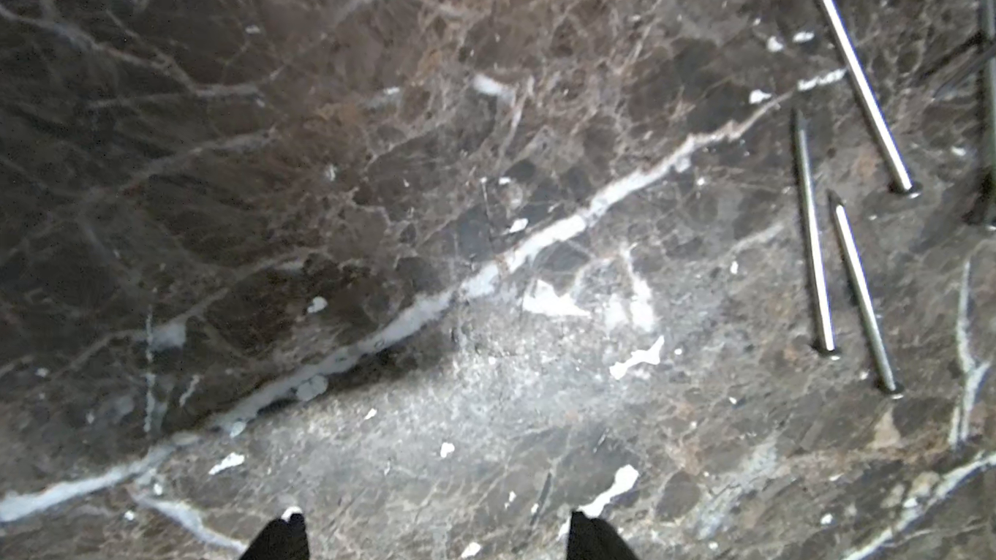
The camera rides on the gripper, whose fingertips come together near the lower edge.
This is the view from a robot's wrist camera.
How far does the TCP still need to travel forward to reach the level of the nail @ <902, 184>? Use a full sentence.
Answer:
Looking down the gripper's axis, the fingertips are behind the nail @ <902, 184> by 82 millimeters.
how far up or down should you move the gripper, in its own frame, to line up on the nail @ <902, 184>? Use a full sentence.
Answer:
On the wrist cam picture, the nail @ <902, 184> is away from where the fingers aim, vertically, by 40 millimeters up.
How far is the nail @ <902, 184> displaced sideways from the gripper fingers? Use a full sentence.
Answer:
Measured sideways from the fingers, the position of the nail @ <902, 184> is 142 millimeters right.
